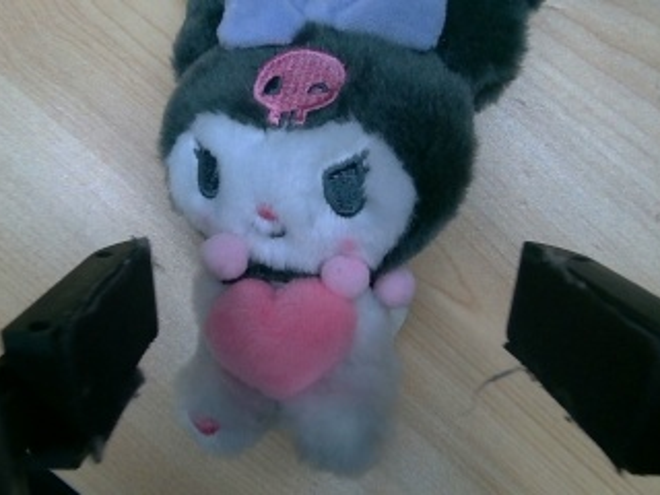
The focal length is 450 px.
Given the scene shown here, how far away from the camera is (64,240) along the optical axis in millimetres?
134

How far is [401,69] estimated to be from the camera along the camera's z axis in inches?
3.45

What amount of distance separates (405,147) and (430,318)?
2.79 inches

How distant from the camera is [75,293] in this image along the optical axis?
70 mm

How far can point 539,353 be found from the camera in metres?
0.088

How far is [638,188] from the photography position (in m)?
0.140

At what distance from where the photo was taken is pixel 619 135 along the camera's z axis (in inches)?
5.42

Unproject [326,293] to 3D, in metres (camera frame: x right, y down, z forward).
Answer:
(-0.001, 0.010, 0.092)

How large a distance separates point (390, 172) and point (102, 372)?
0.062m

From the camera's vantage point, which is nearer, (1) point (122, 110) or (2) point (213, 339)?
(2) point (213, 339)

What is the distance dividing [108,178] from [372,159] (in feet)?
0.295

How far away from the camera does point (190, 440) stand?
143 millimetres

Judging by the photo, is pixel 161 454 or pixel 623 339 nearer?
pixel 623 339

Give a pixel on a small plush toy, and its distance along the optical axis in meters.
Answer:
[302,207], 0.088 meters

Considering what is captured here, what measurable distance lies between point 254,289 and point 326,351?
19mm

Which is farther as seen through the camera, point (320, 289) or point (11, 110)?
point (11, 110)

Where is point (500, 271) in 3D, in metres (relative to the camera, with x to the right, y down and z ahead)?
(0.051, 0.007, 0.141)

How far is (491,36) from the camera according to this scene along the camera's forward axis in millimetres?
98
